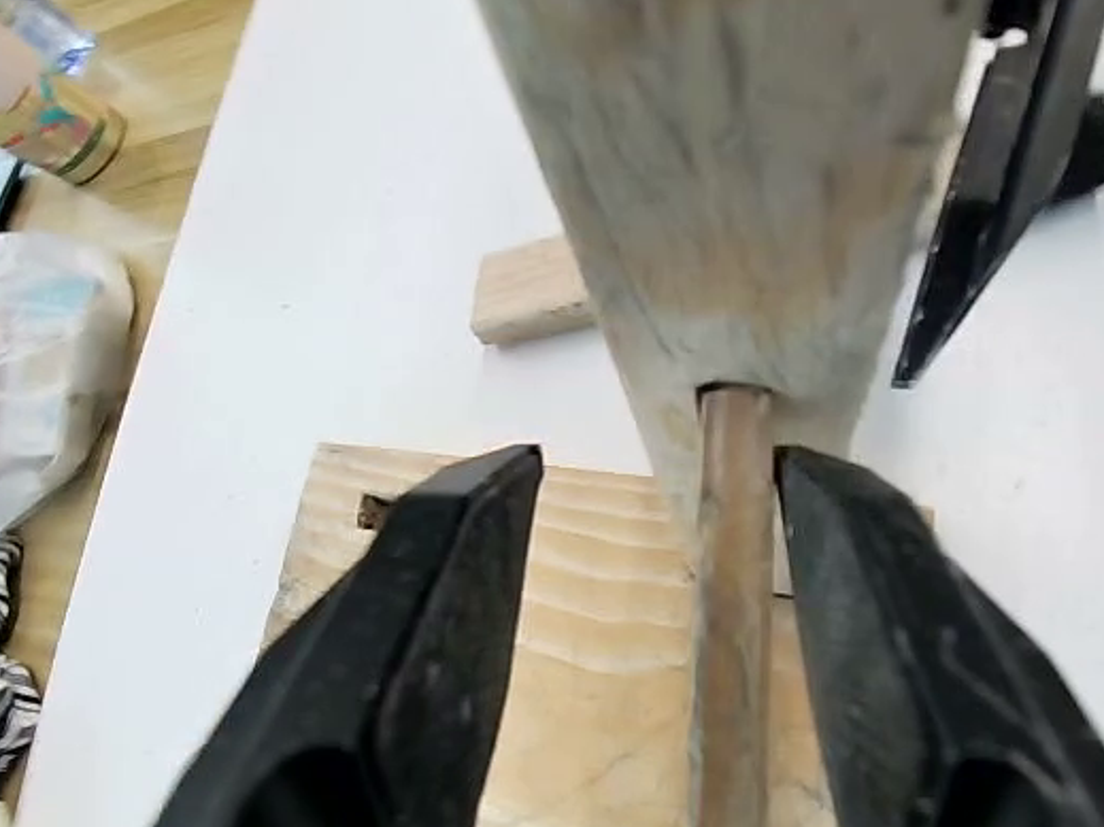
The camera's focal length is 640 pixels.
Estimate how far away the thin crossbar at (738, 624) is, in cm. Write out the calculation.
True size: about 1.1 cm
Endpoints: (696, 623), (771, 625)
Size in the image = sqrt((771 - 696)^2 + (625 - 623)^2) = 75 px
Distance = focal length * true size / size in the image = 640 * 1.1 / 75 = 9.4 cm
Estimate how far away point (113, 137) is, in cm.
46.2
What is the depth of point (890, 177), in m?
0.07
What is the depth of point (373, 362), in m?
0.30
